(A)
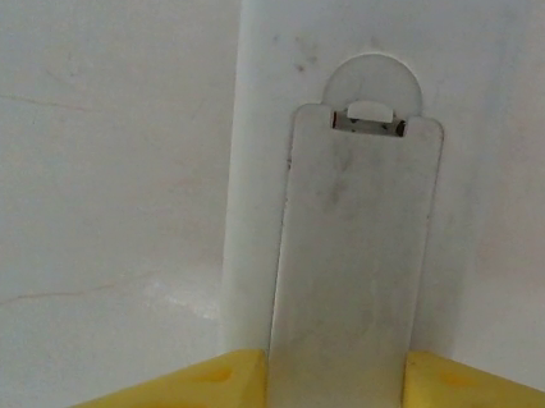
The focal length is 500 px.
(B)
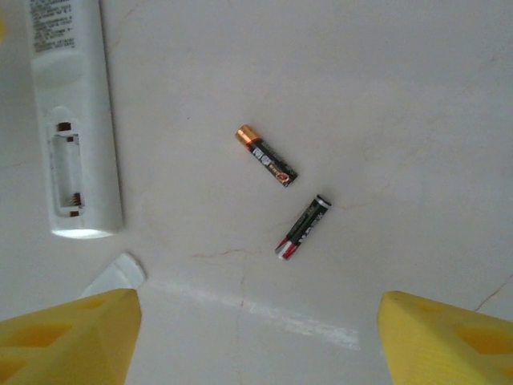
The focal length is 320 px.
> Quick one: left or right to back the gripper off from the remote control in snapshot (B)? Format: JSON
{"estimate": "right"}
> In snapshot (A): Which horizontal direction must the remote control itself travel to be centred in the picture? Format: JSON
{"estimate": "left"}
